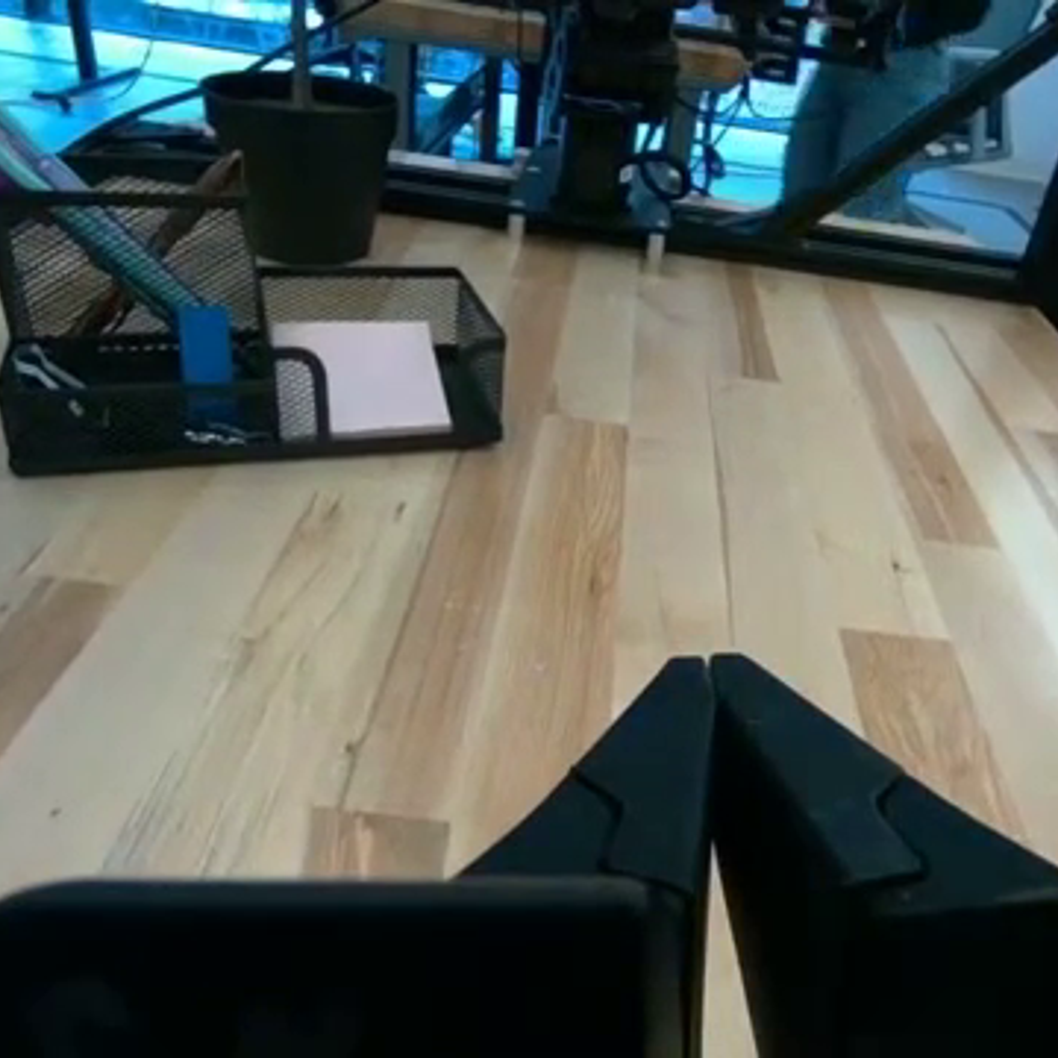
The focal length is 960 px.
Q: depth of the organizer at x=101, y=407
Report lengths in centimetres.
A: Approx. 38 centimetres.
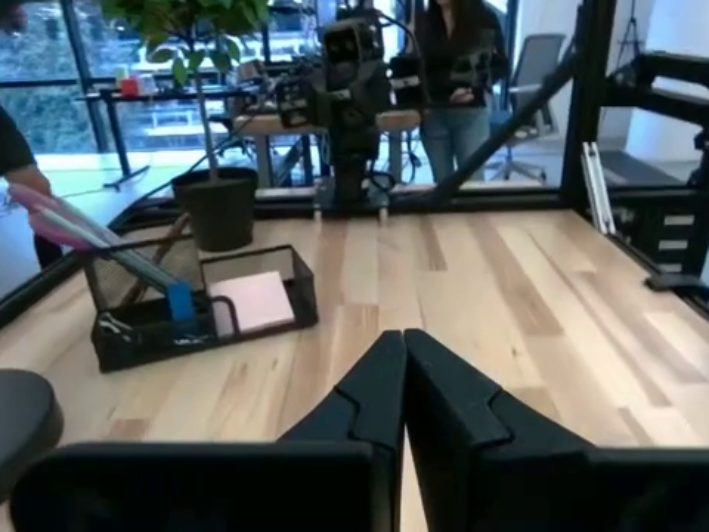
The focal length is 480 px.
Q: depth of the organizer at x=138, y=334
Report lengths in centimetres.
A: Approx. 43 centimetres.
